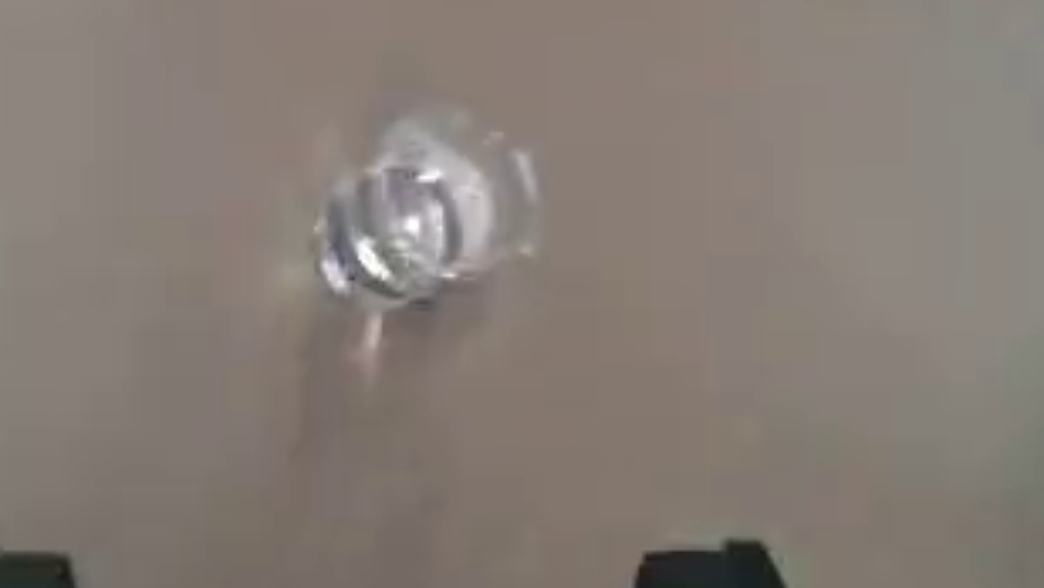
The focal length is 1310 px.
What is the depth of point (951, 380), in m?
0.506
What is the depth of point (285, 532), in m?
0.372
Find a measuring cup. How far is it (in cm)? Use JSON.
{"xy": [420, 214], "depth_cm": 42.2}
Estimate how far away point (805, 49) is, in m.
0.526
